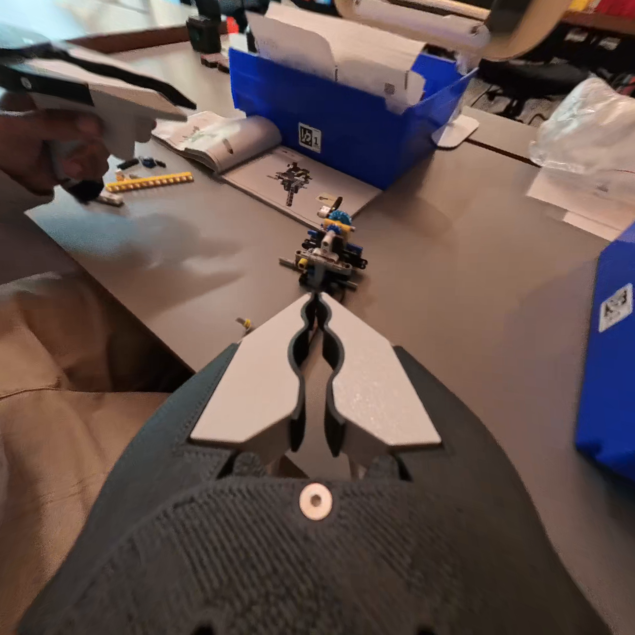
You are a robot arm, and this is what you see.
Q: Give the depth of pixel (559,171) relative to the camera. Report lengths in cm.
A: 43.6 cm
Q: Depth to pixel (201,429), please. Report lengths in cm.
A: 6.6 cm
Q: What's the camera's distance to pixel (401,409)? Report lengths in cm.
A: 7.2 cm
Q: What's the distance from my viewpoint to pixel (427,65)? Report lengths in cm.
A: 40.3 cm
Q: How far back from the lens is pixel (542,65)? Report lengths in cm.
A: 173.3 cm
Q: How much distance separates the camera from pixel (434,98)? Report lengths in cm.
A: 31.3 cm
